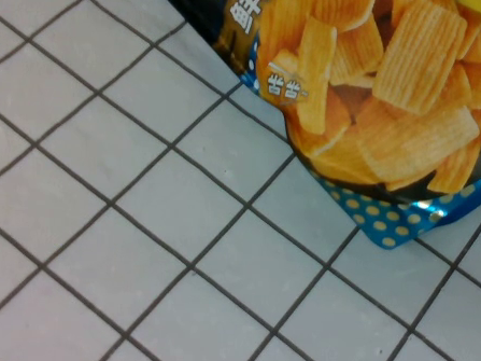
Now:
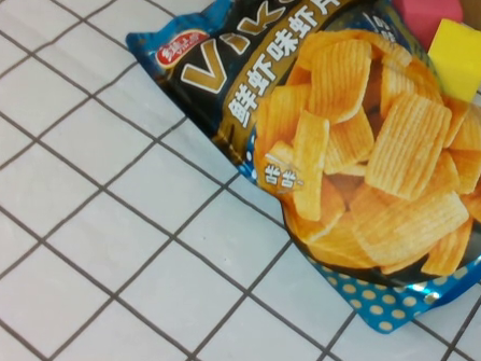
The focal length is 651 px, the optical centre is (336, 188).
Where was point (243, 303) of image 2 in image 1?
[243, 216]
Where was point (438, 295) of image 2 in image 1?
[443, 213]
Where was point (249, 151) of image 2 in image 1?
[251, 59]
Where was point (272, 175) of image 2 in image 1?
[275, 85]
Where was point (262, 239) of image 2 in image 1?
[263, 152]
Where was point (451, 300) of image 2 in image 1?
[456, 219]
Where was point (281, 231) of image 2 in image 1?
[283, 144]
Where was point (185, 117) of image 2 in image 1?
[184, 22]
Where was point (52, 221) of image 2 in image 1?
[45, 124]
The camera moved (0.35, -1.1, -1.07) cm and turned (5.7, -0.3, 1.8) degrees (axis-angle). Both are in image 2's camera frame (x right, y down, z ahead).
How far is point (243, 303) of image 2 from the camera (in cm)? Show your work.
Match in image 1: (243, 216)
Lens distortion: small
Corrected for the turn = (243, 216) rotated by (-5.7, 0.3, -1.8) degrees = (248, 284)
Shift in y = 284 - 303 = -19 px
Pixels from centre = 284 - 188 = 96 px
Depth = (focal length * move down - pixels from centre * move ahead) / shift = (651 * (-1.1) - 96 * (-1.07)) / (-19) = (-716.1 - (-102.72)) / (-19) = -613.38 / (-19) = 32.3 cm
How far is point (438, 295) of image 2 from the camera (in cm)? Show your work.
Match in image 1: (443, 213)
Lens distortion: small
Corrected for the turn = (443, 213) rotated by (-5.7, 0.3, -1.8) degrees = (449, 275)
Shift in y = 275 - 295 = -20 px
Pixels from centre = 275 - 188 = 87 px
Depth = (focal length * move down - pixels from centre * move ahead) / shift = (651 * (-1.1) - 87 * (-1.07)) / (-20) = (-716.1 - (-93.09)) / (-20) = -623.01 / (-20) = 31.2 cm
